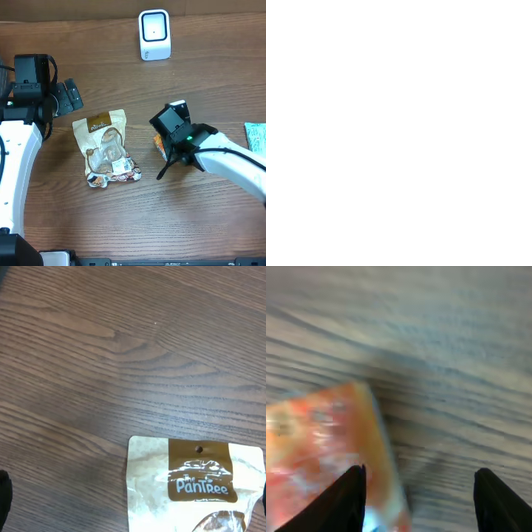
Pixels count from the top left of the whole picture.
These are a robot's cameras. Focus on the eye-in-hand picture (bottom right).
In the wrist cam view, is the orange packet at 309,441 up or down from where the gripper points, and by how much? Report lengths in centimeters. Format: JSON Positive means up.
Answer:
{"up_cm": 0.8}
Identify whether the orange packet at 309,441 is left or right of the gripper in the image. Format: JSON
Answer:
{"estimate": "left"}
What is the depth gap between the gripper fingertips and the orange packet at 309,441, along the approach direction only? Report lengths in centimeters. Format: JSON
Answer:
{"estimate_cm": 1.2}
